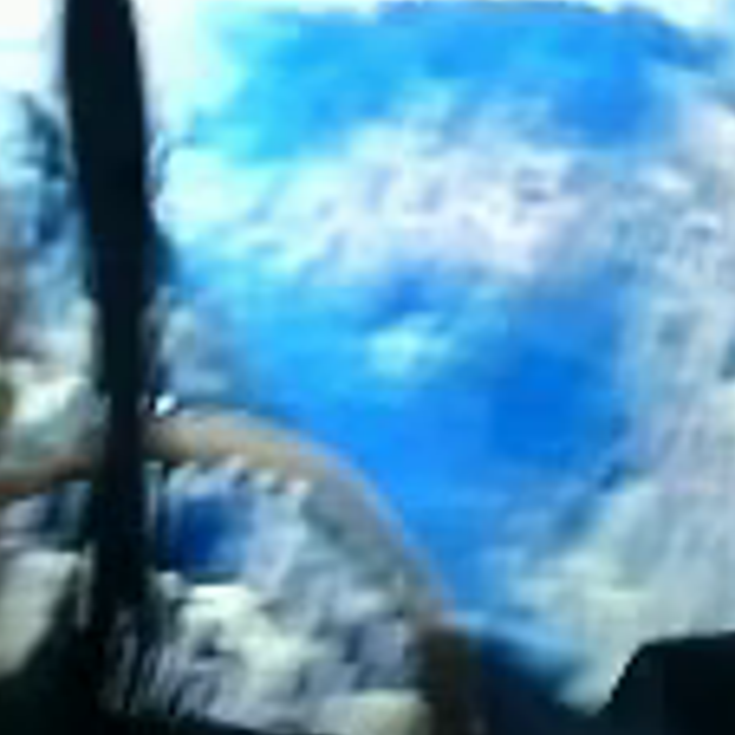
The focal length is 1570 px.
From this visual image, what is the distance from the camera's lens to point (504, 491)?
0.233 m

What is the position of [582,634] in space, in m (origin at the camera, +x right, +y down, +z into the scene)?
(0.033, 0.041, 0.242)

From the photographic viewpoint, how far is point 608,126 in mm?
232

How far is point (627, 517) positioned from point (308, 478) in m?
0.054

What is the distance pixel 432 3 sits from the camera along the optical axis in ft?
0.713

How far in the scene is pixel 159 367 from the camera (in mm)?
207

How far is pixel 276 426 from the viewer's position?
21.6 centimetres

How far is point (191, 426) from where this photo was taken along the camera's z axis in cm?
21.0

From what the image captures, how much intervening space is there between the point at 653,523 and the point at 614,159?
0.185 feet

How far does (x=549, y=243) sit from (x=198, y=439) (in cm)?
6.0

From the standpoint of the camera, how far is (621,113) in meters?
0.232

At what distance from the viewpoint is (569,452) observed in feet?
0.776

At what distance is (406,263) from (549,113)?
3.1 cm

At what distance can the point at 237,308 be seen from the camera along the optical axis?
0.211m

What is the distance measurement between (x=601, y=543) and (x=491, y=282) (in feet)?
0.149

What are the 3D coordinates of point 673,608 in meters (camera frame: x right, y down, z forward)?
(0.048, 0.038, 0.249)

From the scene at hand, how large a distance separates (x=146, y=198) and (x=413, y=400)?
4.9 centimetres

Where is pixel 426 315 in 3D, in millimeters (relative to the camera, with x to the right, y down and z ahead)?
(8, -7, 223)
